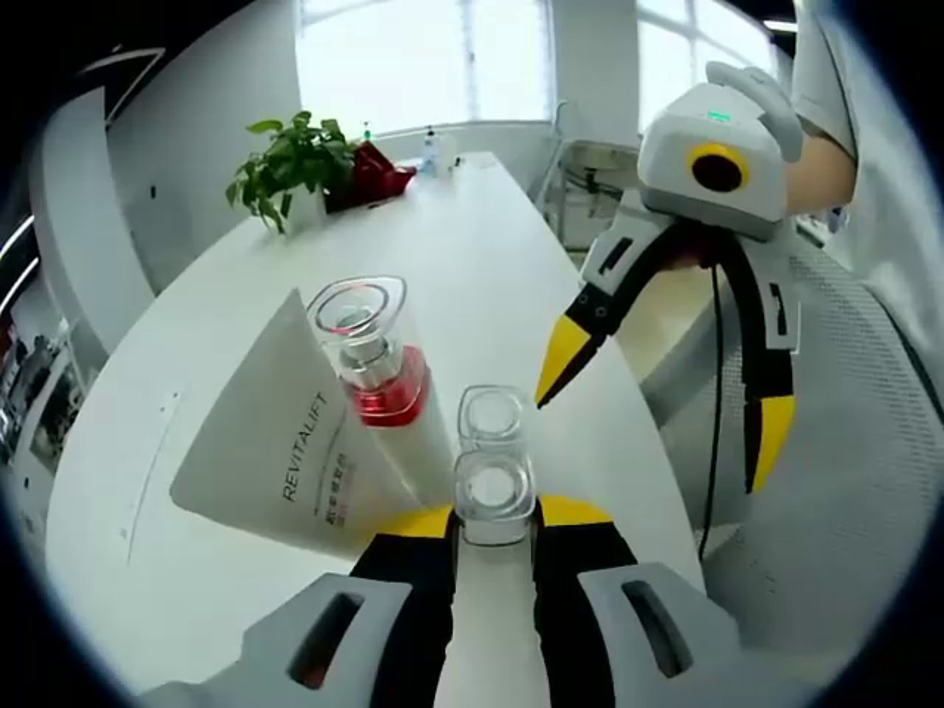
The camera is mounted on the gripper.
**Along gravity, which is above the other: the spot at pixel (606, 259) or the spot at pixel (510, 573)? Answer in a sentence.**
The spot at pixel (606, 259) is higher.

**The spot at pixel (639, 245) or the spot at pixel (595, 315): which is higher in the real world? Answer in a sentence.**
The spot at pixel (639, 245) is higher.

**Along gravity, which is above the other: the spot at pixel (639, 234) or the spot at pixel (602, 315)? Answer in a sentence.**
It's the spot at pixel (639, 234).

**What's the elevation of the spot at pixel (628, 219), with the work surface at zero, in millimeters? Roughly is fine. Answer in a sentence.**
Its height is 171 mm.

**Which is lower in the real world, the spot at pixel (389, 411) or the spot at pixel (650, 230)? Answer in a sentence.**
It's the spot at pixel (389, 411).

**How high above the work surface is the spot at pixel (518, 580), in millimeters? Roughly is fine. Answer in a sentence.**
It's 0 mm up.

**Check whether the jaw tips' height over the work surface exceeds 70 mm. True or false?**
True.

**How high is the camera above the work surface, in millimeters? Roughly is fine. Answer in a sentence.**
The camera is at 225 mm.

